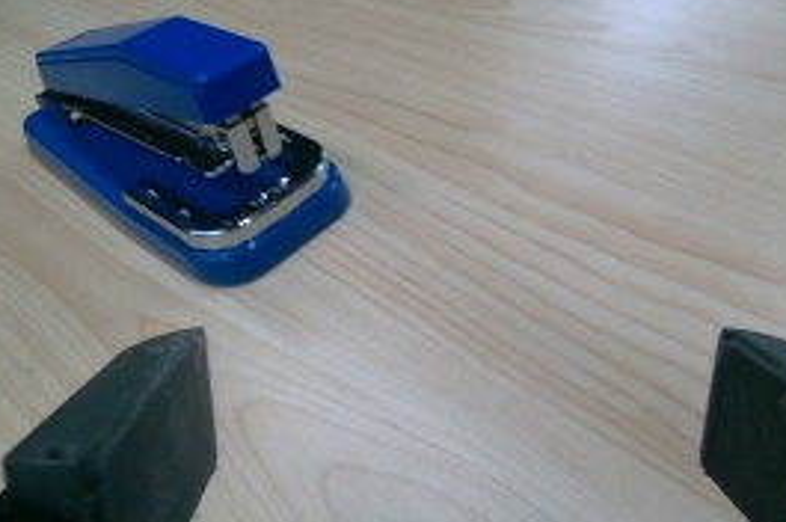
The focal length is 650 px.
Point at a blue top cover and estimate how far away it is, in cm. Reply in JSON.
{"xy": [176, 69], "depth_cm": 16.0}
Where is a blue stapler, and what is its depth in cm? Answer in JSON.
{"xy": [134, 96], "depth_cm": 18.3}
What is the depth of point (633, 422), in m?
0.147
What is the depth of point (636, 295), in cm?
17.3
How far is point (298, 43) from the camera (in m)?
0.291
